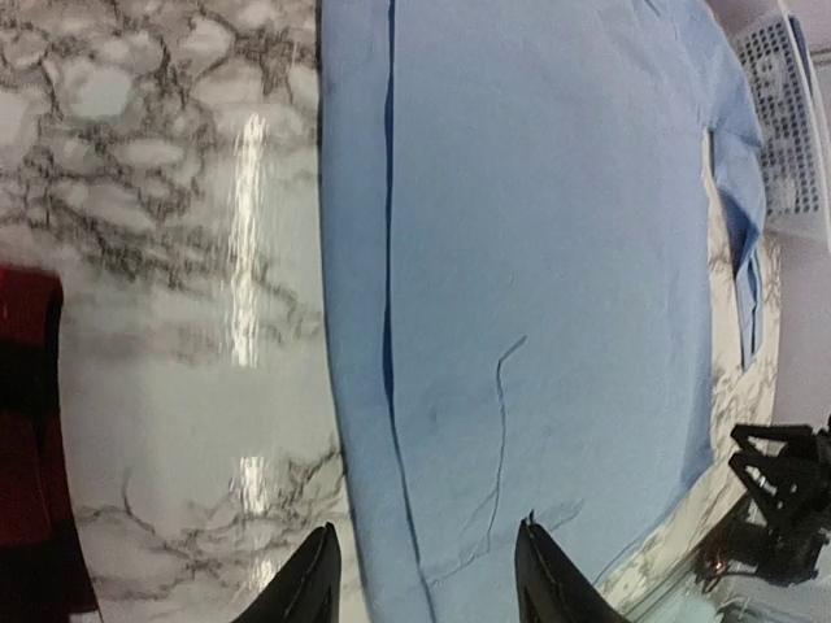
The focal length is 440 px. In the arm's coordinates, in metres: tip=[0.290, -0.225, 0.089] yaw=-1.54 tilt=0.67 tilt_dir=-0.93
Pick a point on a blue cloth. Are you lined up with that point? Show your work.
Blue cloth: pixel (514, 197)
Spot straight below the gripper: (314, 448)
Error right in the picture ≈ 0.105 m
Error up in the picture ≈ 0.106 m
Picture right, in the arm's axes = (cos(yaw), sin(yaw)) = (cos(-1.54), sin(-1.54)) = (0.031, -1.000)
Picture up, in the arm's axes = (-sin(yaw), cos(yaw)) = (1.000, 0.031)
Move = error right × picture right + error up × picture up = 0.105 × (0.031, -1.000) + 0.106 × (1.000, 0.031) = (0.109, -0.102) m
New position = tip + move = (0.290, -0.225) + (0.109, -0.102) = (0.399, -0.327) m
Distance to move = √(0.109² + (-0.102)²) = 0.149 m
Lined up (within 0.02 m)? 0.149 ≥ 0.02, so no
